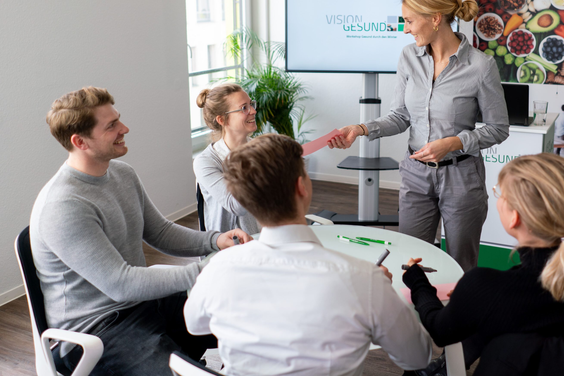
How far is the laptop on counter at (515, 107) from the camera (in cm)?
315.2
